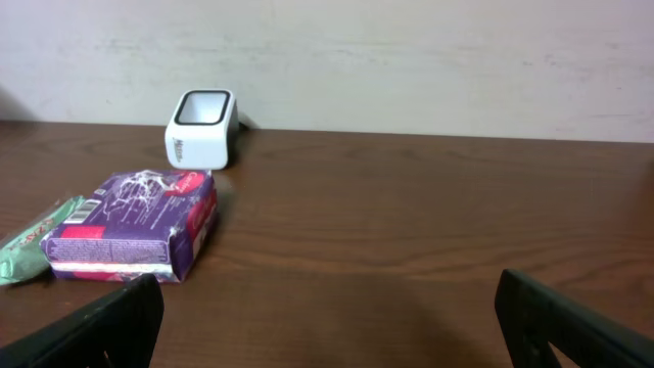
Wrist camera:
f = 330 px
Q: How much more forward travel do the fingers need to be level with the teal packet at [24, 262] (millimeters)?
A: About 154 mm.
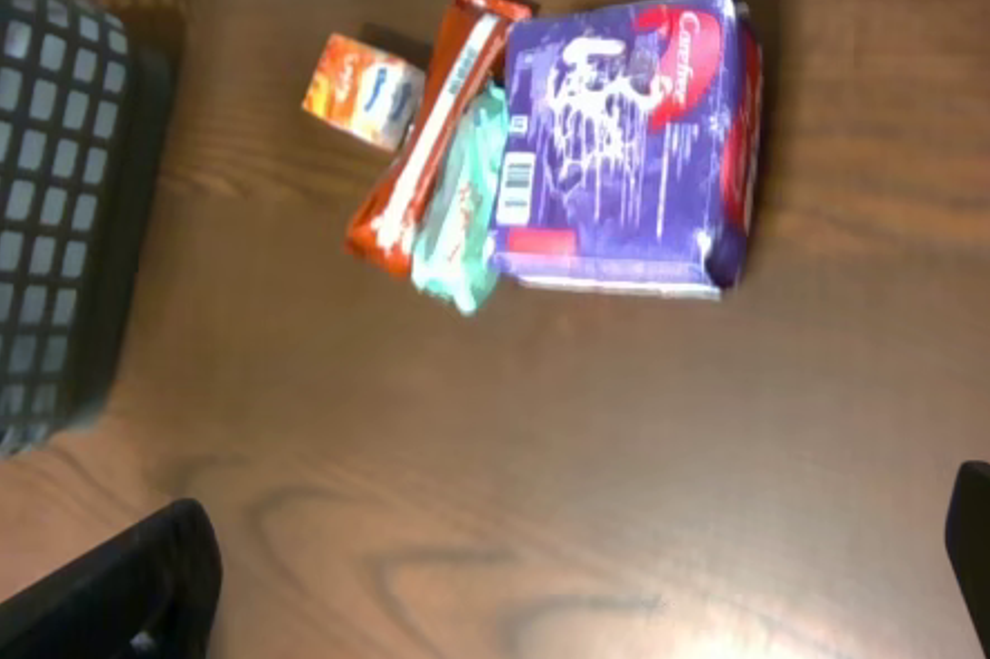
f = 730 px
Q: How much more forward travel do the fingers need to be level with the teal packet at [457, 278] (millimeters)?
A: About 275 mm.
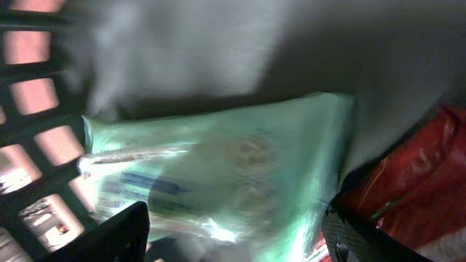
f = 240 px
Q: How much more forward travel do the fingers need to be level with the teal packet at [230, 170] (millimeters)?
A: About 14 mm.
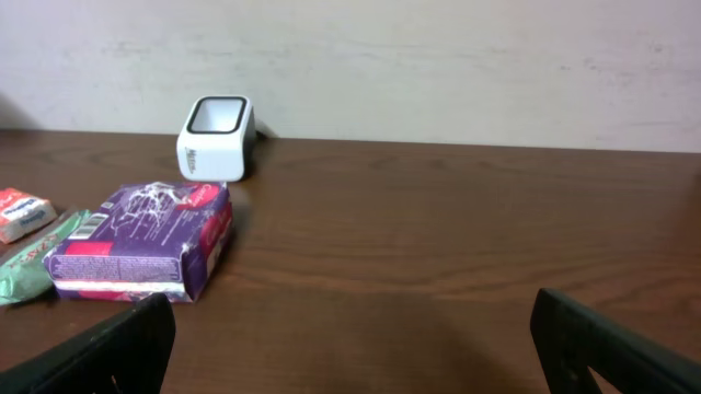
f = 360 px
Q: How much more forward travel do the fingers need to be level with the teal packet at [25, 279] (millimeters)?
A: About 155 mm.
